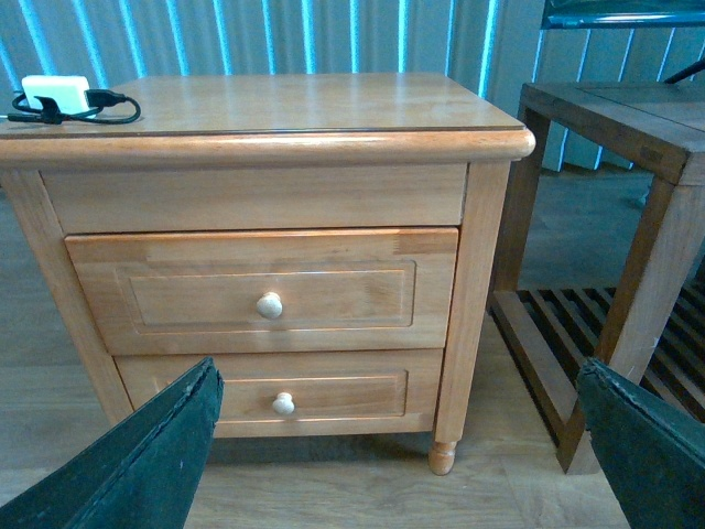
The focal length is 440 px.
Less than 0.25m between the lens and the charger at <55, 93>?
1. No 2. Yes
1
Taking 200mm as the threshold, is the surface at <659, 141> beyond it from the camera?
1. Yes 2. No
1
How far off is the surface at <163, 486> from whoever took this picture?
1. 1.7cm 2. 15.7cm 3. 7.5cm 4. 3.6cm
3
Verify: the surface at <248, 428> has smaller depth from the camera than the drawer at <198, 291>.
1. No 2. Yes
1
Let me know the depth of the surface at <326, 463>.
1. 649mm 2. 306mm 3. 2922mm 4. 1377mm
1
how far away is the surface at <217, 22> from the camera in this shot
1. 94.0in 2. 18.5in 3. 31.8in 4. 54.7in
4
